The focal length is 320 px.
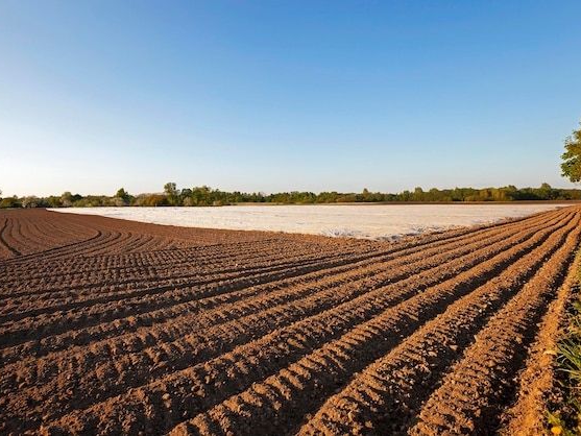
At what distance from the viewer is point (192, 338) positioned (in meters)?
4.34

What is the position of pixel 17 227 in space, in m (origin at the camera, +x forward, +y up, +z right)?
(25.61, -0.84, -22.63)

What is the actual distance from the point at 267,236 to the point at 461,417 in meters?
16.3

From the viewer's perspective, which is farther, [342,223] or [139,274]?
[342,223]

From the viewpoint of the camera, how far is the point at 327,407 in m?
2.88

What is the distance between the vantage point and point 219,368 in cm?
354

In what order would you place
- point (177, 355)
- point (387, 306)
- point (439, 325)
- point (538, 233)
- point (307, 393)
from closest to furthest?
point (307, 393), point (177, 355), point (439, 325), point (387, 306), point (538, 233)

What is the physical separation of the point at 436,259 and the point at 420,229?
11.0 metres

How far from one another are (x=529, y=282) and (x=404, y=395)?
5.55 metres

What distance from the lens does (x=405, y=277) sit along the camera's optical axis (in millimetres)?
7551

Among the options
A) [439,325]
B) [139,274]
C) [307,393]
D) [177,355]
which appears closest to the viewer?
[307,393]

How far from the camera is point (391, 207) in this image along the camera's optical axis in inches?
2671

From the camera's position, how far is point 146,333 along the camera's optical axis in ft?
14.9

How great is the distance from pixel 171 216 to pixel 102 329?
42.1 m

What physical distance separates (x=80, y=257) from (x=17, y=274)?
3031mm

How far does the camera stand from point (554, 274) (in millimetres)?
7347

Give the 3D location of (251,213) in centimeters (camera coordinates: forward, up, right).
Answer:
(5026, 70, -618)

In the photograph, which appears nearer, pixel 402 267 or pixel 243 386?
pixel 243 386

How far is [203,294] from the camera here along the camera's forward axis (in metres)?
6.50

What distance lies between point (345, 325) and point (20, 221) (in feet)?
140

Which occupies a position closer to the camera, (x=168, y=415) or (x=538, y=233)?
(x=168, y=415)

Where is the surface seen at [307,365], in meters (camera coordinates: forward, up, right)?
(3.56, -1.65, 0.18)

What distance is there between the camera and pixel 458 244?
13.0 meters
